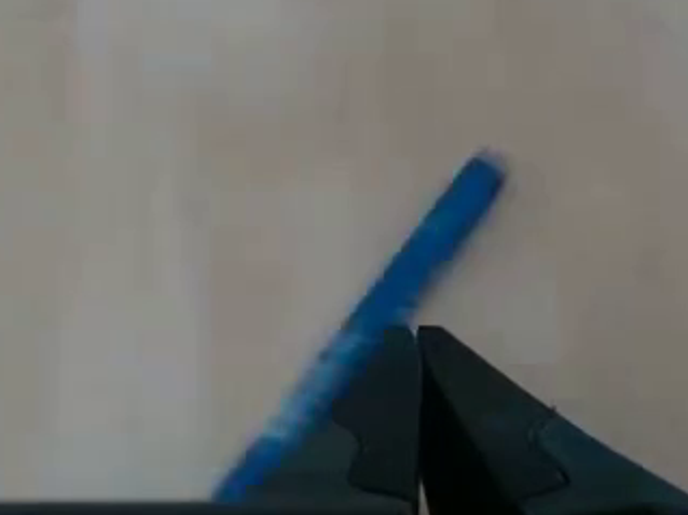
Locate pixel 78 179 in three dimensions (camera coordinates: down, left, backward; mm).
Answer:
(-16, 53, -140)

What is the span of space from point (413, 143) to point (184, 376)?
2.33 inches

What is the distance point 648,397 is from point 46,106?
13.0 centimetres

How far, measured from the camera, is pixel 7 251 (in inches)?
5.36

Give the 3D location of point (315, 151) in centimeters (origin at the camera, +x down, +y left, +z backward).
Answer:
(-2.0, 0.5, -13.4)

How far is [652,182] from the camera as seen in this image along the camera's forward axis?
12.1cm

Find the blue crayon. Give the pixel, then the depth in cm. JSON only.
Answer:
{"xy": [393, 287], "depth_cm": 12.1}

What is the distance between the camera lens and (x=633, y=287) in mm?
115

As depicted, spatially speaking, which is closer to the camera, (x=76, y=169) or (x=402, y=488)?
(x=402, y=488)

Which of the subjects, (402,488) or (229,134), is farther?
(229,134)

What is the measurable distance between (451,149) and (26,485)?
0.094 m

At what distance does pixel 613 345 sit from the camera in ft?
0.368

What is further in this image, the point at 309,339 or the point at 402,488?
the point at 309,339

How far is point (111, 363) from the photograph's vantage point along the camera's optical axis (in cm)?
12.4

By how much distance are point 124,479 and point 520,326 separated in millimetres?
70

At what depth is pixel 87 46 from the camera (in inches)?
6.03

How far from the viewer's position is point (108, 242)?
133 millimetres

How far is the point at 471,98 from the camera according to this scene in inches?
5.25
